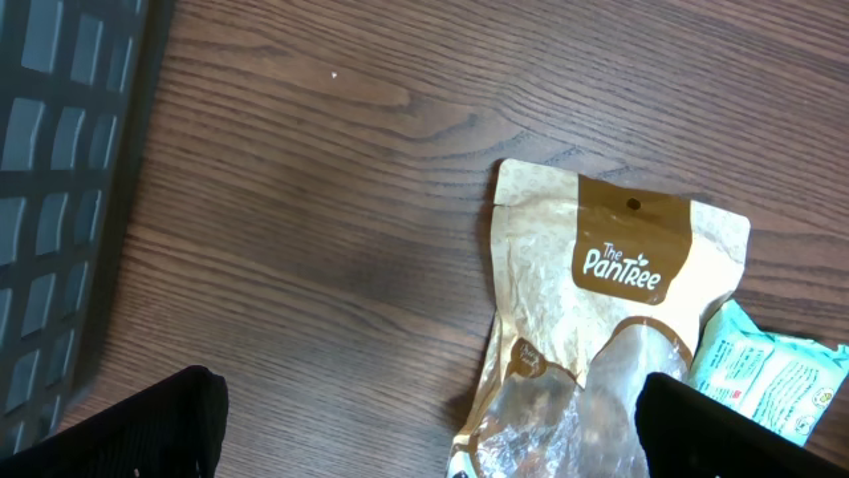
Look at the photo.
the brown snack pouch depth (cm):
22.8
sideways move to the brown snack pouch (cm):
10.3 to the right
